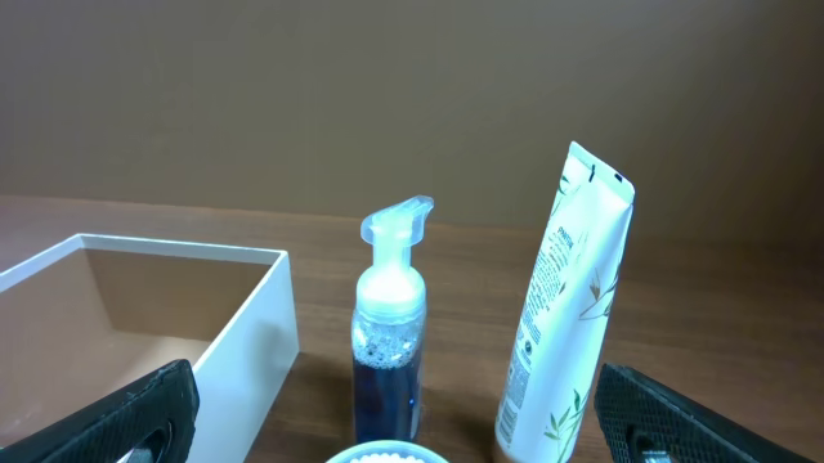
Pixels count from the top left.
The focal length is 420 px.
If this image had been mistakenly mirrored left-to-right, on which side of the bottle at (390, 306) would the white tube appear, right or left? left
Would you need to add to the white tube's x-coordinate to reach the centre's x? no
